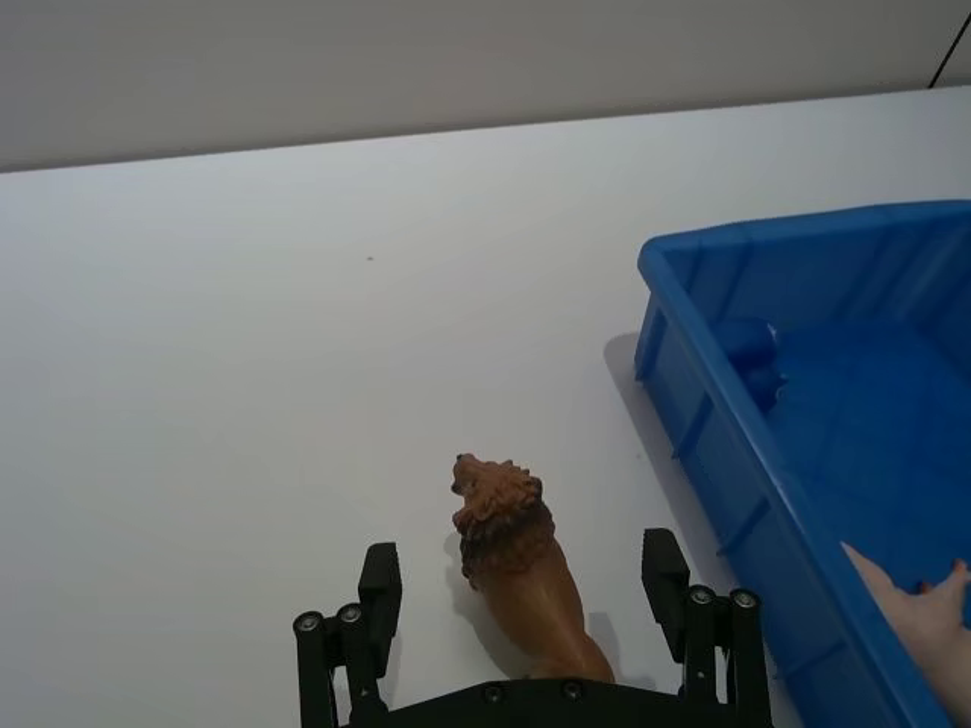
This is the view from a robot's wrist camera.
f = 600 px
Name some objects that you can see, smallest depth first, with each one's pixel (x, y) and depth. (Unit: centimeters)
1. brown lion figurine: [510, 551]; 17.0 cm
2. beige toy figurine: [929, 625]; 19.0 cm
3. blue plastic bin: [867, 443]; 26.5 cm

